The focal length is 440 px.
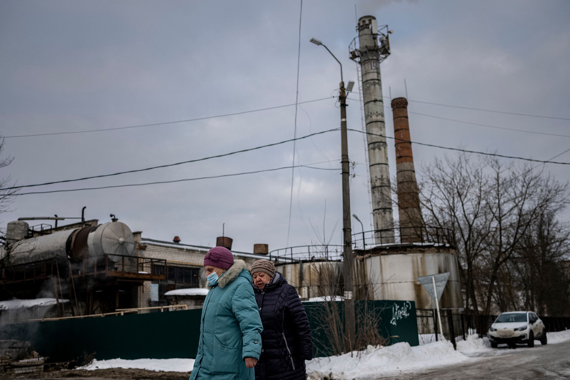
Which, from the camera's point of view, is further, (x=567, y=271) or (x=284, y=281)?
(x=567, y=271)

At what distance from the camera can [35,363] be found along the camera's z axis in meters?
14.9

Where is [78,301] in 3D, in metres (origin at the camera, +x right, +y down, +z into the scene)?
(-10.35, 5.57, 22.20)

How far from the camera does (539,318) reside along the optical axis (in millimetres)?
20125

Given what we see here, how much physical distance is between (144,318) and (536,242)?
32.9 m

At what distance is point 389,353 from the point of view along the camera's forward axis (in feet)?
38.1

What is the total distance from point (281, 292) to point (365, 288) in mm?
14026

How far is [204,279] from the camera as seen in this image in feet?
96.0

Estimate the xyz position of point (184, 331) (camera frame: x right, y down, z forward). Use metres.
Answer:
(-3.12, 4.37, 13.74)

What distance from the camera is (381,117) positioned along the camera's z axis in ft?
105

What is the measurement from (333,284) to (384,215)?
19219 millimetres

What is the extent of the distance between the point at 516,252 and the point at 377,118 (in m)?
13.2

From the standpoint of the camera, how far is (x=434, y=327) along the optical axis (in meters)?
17.5

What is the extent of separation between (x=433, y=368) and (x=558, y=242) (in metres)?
25.3

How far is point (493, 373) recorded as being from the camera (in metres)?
9.31

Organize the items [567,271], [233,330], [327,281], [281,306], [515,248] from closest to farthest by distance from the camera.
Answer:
[233,330], [281,306], [327,281], [515,248], [567,271]

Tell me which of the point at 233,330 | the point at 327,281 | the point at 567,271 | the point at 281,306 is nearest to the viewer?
the point at 233,330

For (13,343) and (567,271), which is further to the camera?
(567,271)

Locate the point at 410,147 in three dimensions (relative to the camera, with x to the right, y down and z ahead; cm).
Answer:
(938, -322, 3325)

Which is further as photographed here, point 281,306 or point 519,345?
point 519,345

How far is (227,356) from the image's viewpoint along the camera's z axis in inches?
145

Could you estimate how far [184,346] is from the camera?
13664 millimetres

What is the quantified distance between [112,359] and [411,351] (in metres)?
10.2
